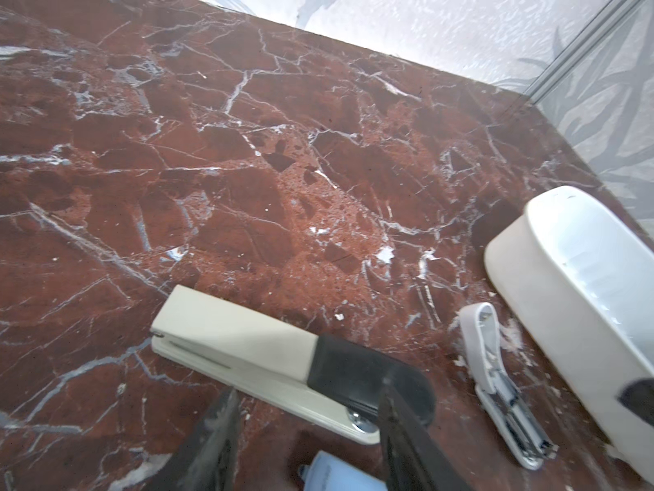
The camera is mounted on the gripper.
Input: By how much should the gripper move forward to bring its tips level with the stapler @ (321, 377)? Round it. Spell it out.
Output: Three centimetres
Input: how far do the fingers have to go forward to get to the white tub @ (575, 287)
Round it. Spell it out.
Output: Eleven centimetres
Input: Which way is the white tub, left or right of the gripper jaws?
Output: Right
